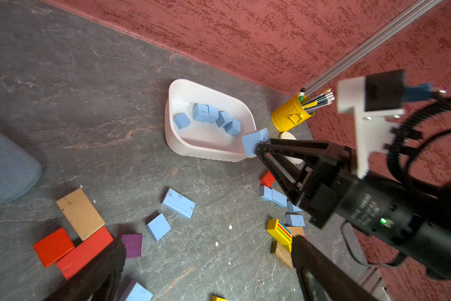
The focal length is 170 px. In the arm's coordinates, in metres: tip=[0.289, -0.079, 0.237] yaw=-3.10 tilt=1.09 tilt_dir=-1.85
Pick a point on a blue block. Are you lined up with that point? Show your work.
Blue block: at (176, 202)
Going straight down, the gripper lands at: (136, 252)
Offset right in the picture ~ 0.057 m
Offset up in the picture ~ 0.077 m
Picture right, in the arm's axes = (cos(yaw), sin(yaw)) = (cos(-3.10), sin(-3.10)) = (-0.999, -0.042)
Picture up, in the arm's axes = (-sin(yaw), cos(yaw)) = (0.042, -0.999)
Move = offset right * picture right + offset up * picture up = 0.057 * (-0.999, -0.042) + 0.077 * (0.042, -0.999) = (-0.054, -0.079) m
New position = tip + move = (0.289, -0.079) + (-0.054, -0.079) = (0.235, -0.158) m
Distance to move = sqrt((-0.054)**2 + (-0.079)**2) = 0.096 m
Lined up (within 0.02 m)? 0.096 >= 0.02, so no
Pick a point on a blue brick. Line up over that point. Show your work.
Blue brick: at (224, 119)
Going straight down, the gripper lands at: (136, 252)
Offset right in the picture ~ 0.164 m
Offset up in the picture ~ 0.291 m
Picture right, in the arm's axes = (cos(yaw), sin(yaw)) = (cos(-3.10), sin(-3.10)) = (-0.999, -0.042)
Picture up, in the arm's axes = (-sin(yaw), cos(yaw)) = (0.042, -0.999)
Move = offset right * picture right + offset up * picture up = 0.164 * (-0.999, -0.042) + 0.291 * (0.042, -0.999) = (-0.152, -0.298) m
New position = tip + move = (0.289, -0.079) + (-0.152, -0.298) = (0.137, -0.377) m
Distance to move = sqrt((-0.152)**2 + (-0.298)**2) = 0.335 m
Already lined up (within 0.02 m)? 0.335 >= 0.02, so no
